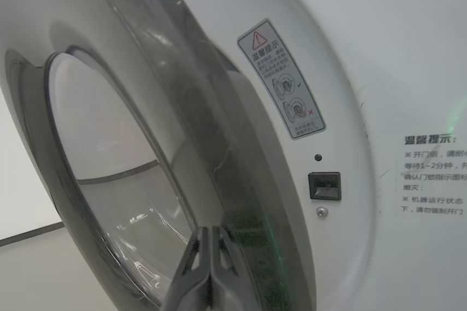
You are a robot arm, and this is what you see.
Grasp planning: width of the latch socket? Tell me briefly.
Somewhere near 20 millimetres.
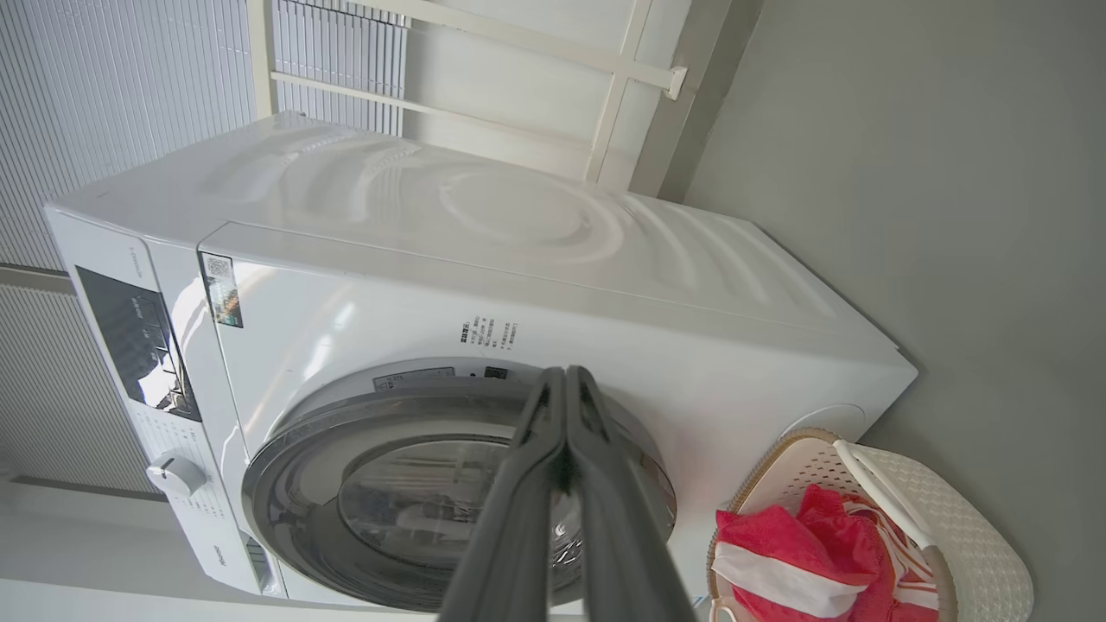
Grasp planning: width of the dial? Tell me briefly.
Somewhere near 55 millimetres.
